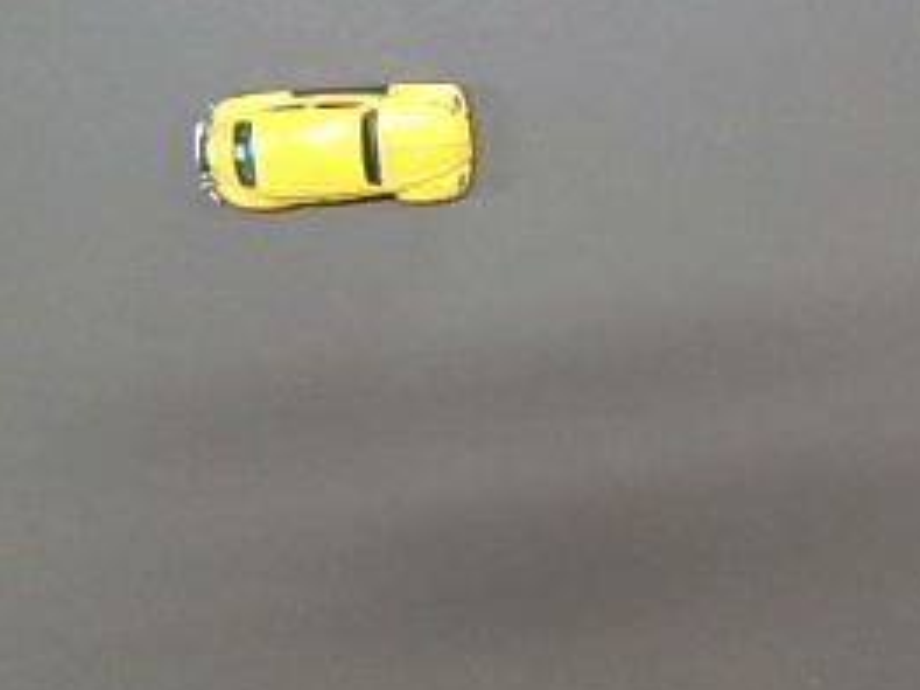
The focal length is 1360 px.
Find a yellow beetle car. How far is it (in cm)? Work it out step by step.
Pixel: (288, 148)
Opposite edges: (194, 152), (470, 139)
Size in pixels = √((470 - 194)² + (152 - 139)²) = 276 px
Physical size ≈ 11.1 cm
Distance = focal length · physical size / size in pixels = 1360 · 11.1 / 276 = 54.7 cm
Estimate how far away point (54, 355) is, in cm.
57.2
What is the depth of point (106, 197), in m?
0.561
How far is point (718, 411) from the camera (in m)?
0.583
